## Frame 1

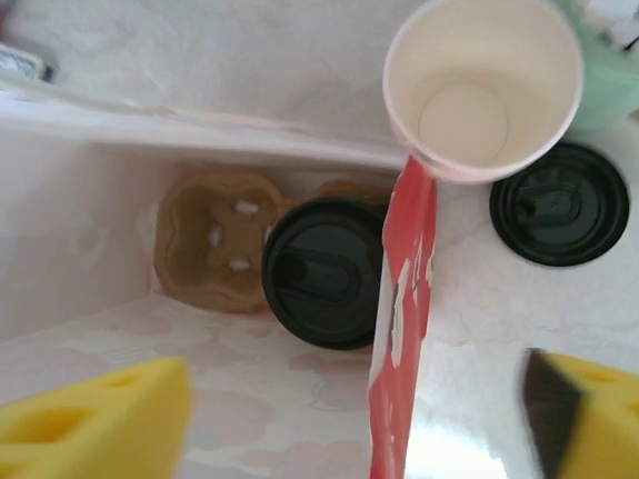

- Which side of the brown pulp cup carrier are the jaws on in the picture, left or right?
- right
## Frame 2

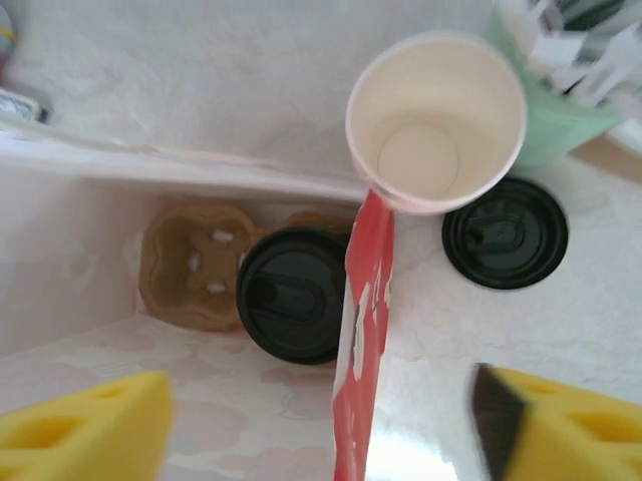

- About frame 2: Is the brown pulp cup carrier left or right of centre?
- left
